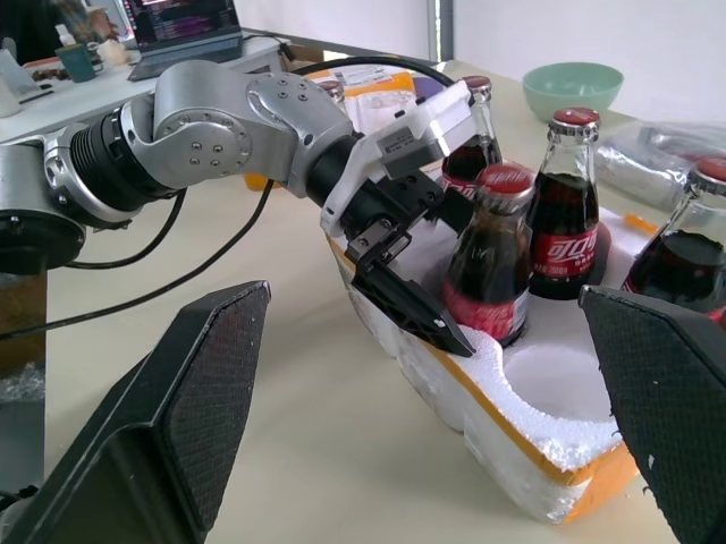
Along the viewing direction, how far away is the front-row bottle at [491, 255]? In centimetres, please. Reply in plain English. The estimated depth of the front-row bottle at [491, 255] from the camera is 25.5 centimetres.
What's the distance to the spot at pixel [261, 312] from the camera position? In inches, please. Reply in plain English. The spot at pixel [261, 312] is at a depth of 3.8 inches.
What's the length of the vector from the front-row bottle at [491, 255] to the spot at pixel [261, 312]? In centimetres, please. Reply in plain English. The direct distance between the front-row bottle at [491, 255] and the spot at pixel [261, 312] works out to 18.6 centimetres.
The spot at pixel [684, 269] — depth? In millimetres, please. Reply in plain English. The spot at pixel [684, 269] has a depth from the camera of 229 millimetres.
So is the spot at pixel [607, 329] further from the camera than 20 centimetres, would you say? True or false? False.
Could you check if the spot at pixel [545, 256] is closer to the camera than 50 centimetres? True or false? True.
